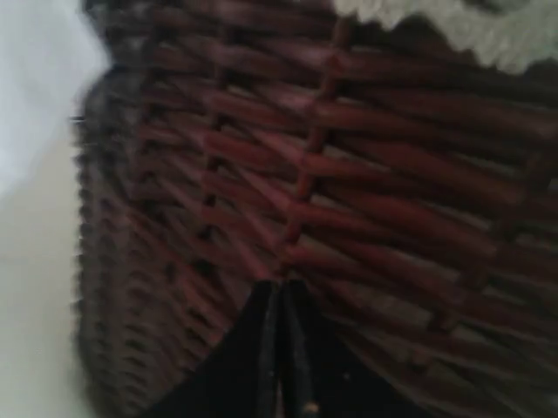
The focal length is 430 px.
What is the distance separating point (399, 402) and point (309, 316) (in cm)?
3.2

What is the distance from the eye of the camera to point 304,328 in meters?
0.09

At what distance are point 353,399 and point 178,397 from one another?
26mm

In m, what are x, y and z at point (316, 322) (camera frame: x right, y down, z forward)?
(0.008, 0.028, 0.091)

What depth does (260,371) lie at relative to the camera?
0.241ft

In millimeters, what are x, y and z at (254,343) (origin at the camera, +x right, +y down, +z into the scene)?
(-4, 29, 83)

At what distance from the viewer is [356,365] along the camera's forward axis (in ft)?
0.25

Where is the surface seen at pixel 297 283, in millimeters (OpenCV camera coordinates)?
(5, 24, 112)

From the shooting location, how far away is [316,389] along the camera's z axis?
0.222 feet

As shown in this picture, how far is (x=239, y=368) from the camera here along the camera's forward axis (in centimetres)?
7.4

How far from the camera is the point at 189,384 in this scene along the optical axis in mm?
69

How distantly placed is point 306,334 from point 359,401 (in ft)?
0.08

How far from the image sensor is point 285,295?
0.10m

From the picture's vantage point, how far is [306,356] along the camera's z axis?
7.9 centimetres

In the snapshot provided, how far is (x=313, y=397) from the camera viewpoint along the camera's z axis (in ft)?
0.21
